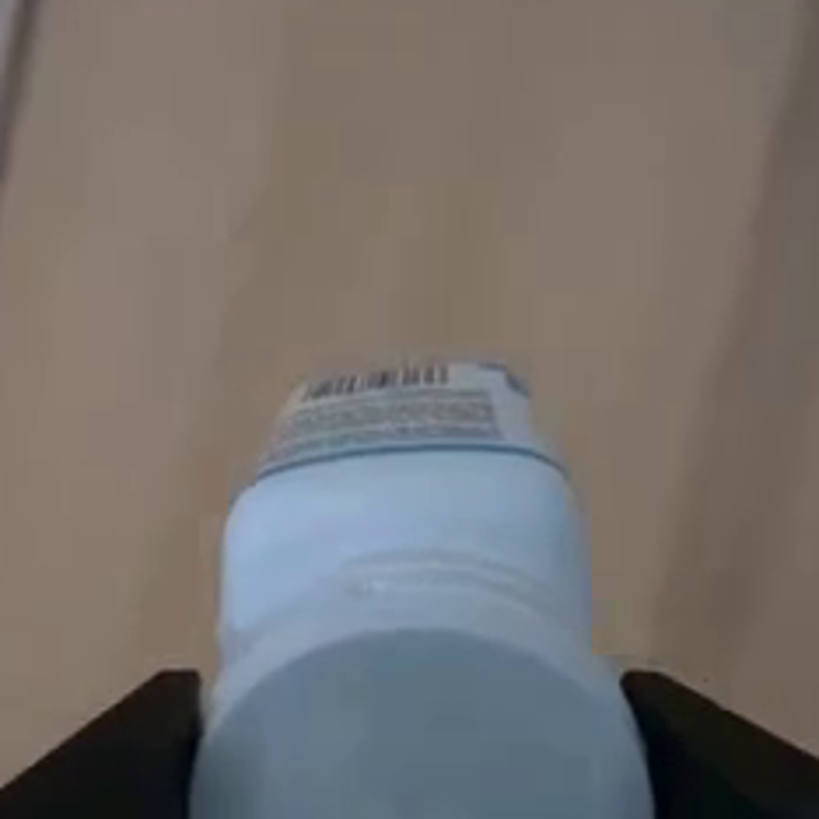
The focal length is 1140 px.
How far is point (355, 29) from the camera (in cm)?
28.1
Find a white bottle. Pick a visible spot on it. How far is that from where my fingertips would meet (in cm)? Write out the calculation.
Where the fingertips would meet: pixel (424, 737), depth ≈ 11.0 cm
White bottle: pixel (414, 722), depth ≈ 8.8 cm
Forward = object depth - fingertip depth = 8.8 - 11.0 = -2.2 cm
Right of the fingertips ≈ -0.3 cm
Down from the fingertips ≈ -0.5 cm
Total distance = √(forward² + right² + down²) = √((-2.2)² + (-0.3)² + (-0.5)²) = 2.3 cm
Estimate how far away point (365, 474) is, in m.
0.110
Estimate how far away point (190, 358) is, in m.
0.294
